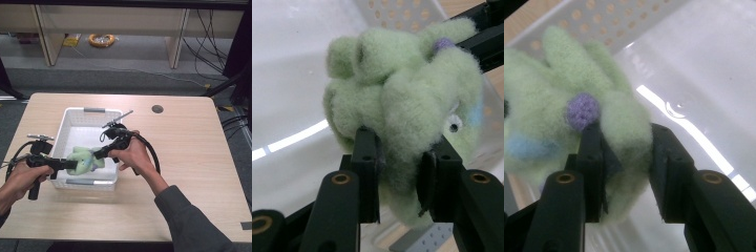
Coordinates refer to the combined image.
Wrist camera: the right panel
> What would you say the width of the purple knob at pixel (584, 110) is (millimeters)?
13mm.
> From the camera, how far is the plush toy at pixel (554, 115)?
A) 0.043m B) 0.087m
B)
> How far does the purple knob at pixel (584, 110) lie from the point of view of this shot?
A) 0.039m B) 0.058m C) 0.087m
C)
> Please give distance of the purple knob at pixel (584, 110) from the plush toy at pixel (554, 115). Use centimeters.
1.1cm.
